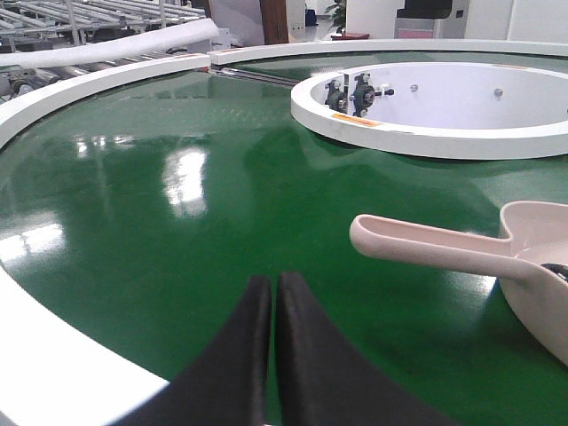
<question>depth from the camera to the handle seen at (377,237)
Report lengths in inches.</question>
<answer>10.5 in</answer>
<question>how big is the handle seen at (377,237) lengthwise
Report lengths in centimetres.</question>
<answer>11.6 cm</answer>
